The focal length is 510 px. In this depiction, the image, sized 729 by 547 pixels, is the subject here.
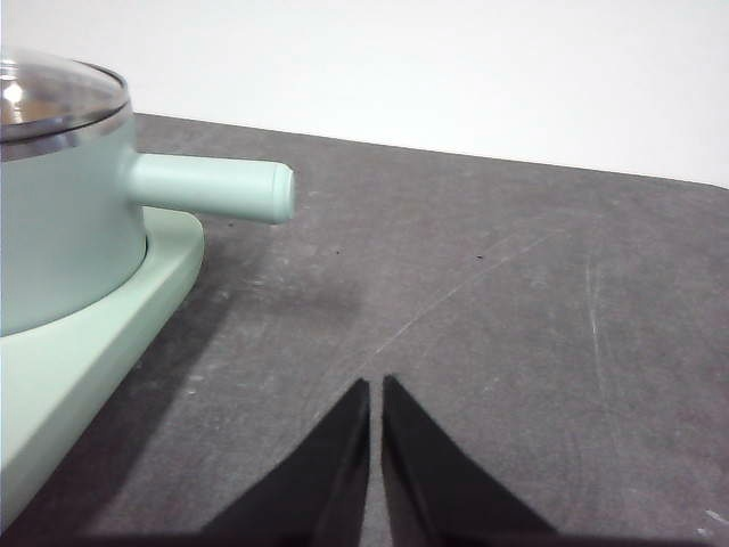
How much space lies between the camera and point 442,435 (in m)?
0.092

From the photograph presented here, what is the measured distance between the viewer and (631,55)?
0.632 m

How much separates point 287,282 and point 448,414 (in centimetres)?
16.6

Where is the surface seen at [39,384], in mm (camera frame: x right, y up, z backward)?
(-136, -46, -209)

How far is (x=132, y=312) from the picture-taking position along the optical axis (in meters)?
0.256

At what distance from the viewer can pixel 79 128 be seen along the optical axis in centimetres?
22.0

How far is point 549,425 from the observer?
293 millimetres

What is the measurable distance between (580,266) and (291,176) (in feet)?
1.004

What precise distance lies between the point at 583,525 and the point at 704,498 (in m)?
0.073

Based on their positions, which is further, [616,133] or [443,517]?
[616,133]

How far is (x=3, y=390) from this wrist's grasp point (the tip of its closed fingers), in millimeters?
169

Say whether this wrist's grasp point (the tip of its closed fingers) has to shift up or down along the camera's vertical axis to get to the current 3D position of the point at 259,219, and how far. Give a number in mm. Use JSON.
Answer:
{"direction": "up", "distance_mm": 57}

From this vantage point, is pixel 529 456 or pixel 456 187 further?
pixel 456 187

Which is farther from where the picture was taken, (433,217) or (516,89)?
(516,89)

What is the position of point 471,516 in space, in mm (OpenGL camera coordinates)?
(13, -33, -69)

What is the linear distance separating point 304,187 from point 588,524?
16.39 inches

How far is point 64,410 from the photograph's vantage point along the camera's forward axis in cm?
20.6

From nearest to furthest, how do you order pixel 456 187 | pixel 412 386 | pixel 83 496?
pixel 83 496
pixel 412 386
pixel 456 187

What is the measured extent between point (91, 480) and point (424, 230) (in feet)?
1.123

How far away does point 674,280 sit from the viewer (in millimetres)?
456

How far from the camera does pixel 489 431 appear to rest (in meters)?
0.286

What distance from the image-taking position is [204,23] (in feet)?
2.185

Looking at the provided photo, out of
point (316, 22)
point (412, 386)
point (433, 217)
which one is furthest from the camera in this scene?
point (316, 22)

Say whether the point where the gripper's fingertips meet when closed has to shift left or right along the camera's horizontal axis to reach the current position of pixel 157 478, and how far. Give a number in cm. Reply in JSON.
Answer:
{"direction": "left", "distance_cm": 10.2}

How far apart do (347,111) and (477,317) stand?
427 mm

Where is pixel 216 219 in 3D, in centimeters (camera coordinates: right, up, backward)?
(-14.4, 4.8, -47.1)

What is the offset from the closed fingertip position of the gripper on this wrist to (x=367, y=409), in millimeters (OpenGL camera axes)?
(-2, 1, 15)
